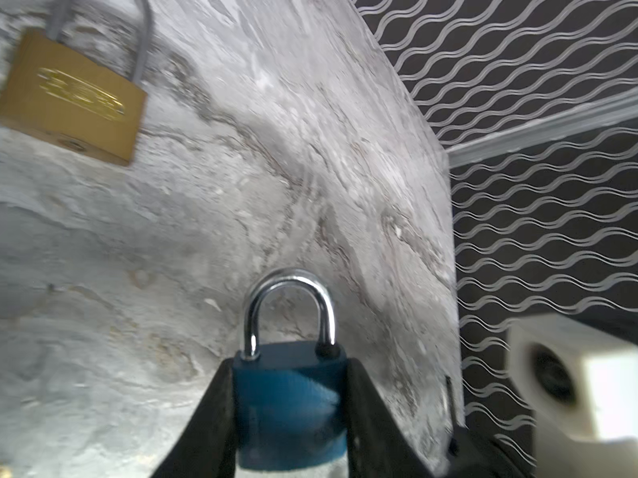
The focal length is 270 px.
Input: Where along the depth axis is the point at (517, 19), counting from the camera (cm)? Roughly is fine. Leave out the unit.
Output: 47
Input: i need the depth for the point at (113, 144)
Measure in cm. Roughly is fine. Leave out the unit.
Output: 14
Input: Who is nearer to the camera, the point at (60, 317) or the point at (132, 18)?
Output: point at (60, 317)
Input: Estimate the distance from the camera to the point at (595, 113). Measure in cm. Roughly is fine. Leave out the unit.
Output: 61
